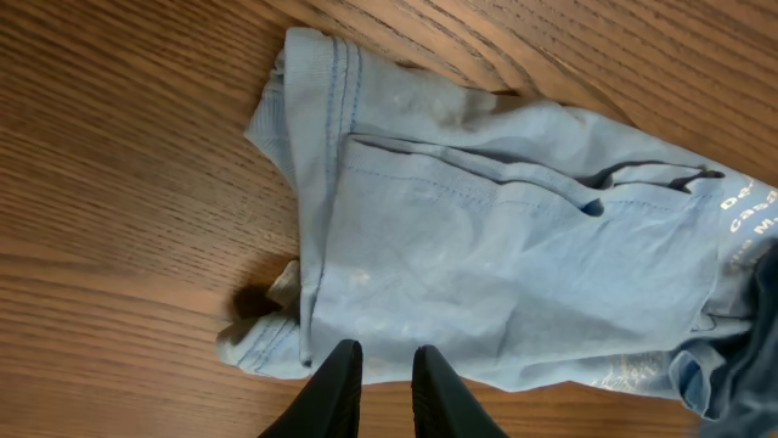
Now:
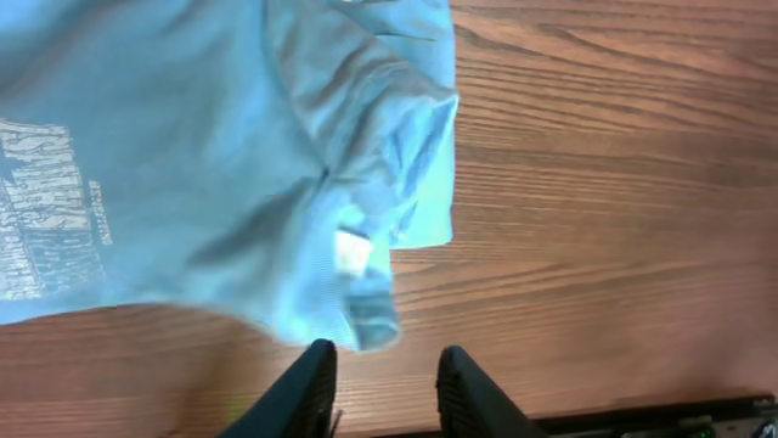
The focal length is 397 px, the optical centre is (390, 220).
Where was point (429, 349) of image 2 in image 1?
out of view
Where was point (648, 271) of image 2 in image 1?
out of view
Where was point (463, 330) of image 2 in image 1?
out of view
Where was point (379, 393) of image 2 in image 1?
out of view
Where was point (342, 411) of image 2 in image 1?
out of view
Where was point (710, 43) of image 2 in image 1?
out of view
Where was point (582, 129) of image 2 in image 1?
out of view
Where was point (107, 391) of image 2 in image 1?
out of view
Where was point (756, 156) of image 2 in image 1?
out of view
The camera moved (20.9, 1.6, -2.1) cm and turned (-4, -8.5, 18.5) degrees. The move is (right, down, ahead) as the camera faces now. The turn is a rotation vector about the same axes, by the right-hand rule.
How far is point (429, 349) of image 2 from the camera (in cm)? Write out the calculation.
Match in image 1: out of view, so can't triangulate
Depth by eye ≈ 33.4 cm
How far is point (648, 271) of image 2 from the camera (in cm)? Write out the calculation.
Match in image 1: out of view, so can't triangulate
Depth by eye ≈ 34.0 cm
